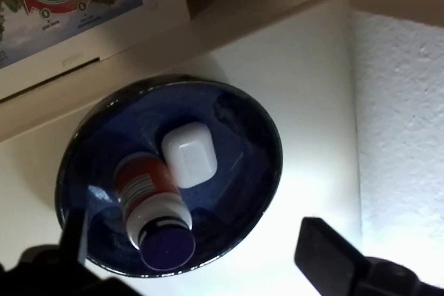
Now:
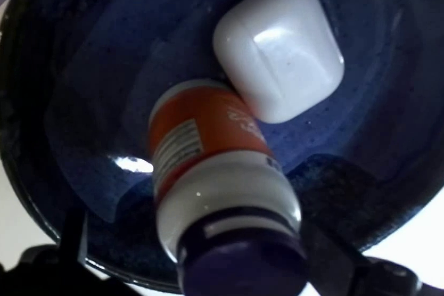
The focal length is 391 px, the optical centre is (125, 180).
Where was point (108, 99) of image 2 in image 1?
[102, 159]
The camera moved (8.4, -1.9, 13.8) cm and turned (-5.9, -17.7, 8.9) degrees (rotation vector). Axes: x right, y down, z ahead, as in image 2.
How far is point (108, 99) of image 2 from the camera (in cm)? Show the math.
Match in image 1: (102, 159)
Lens distortion: small
Corrected for the turn = (102, 159) rotated by (5.9, 17.7, -8.9) degrees = (219, 111)
Disparity in x = 219 - 108 = 111 px
Pixels from centre = 219 - 125 = 94 px
Depth = (focal length · move right - pixels from centre · move ahead) / disparity = (391 · 8.4 - 94 · 13.8) / 111 = (3284.4 - 1297.2) / 111 = 1987.2 / 111 = 17.9 cm
